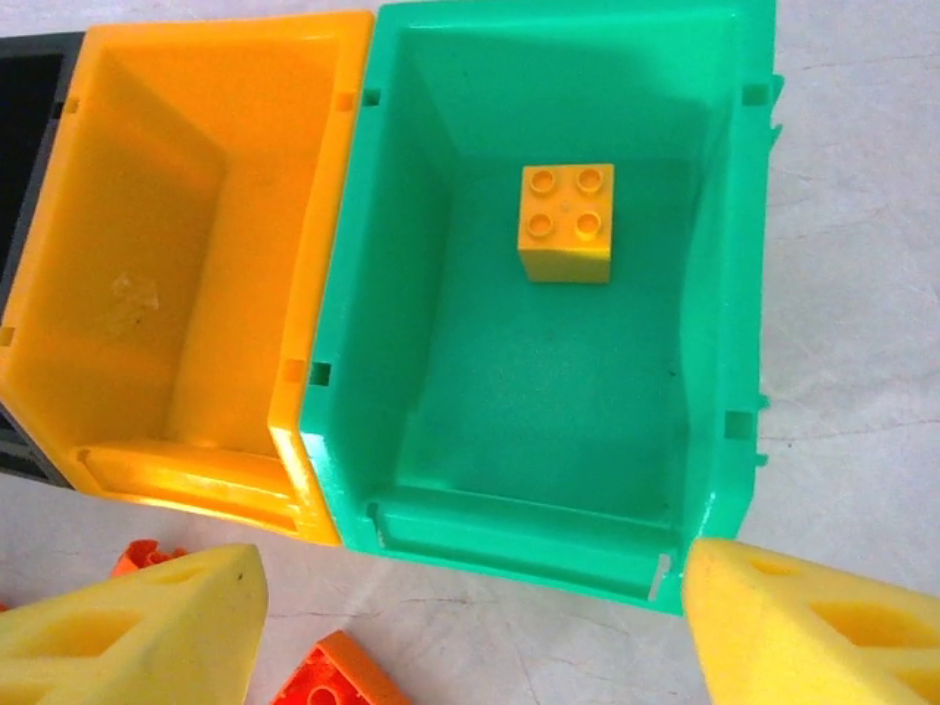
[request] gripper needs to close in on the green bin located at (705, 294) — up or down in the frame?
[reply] Up.
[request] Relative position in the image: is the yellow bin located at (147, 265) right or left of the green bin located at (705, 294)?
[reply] Left.
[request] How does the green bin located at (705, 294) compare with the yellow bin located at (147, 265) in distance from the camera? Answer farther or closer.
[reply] Closer.
